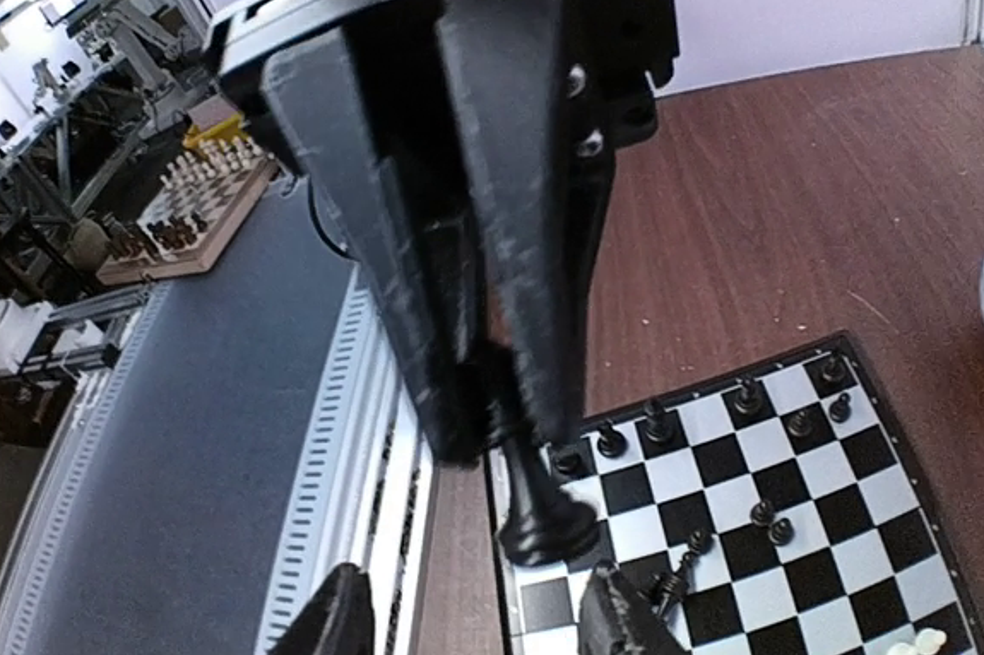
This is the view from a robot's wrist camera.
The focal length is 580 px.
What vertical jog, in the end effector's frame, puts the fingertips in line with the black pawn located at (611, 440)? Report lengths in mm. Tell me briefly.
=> The gripper should go 157mm down.
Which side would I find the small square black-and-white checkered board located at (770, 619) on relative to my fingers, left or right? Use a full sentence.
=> In the photo, the small square black-and-white checkered board located at (770, 619) is found to the right of the gripper.
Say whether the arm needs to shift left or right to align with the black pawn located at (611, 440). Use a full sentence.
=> In the photo, the black pawn located at (611, 440) is found to the right of the gripper.
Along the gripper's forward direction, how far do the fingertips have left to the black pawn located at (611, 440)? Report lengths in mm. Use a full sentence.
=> To be level with the black pawn located at (611, 440), the gripper must still advance 230mm.
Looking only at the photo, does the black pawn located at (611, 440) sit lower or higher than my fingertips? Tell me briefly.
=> In the photo, the black pawn located at (611, 440) appears higher than the fingertips.
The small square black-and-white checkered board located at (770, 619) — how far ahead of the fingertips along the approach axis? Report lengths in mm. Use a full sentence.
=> Ignoring sideways offset, the small square black-and-white checkered board located at (770, 619) is ahead of the fingertips along the tool axis by 95mm.
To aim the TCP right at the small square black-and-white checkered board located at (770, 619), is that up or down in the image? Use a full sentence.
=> Aiming the end effector at the small square black-and-white checkered board located at (770, 619) requires, in the camera image, a move down.
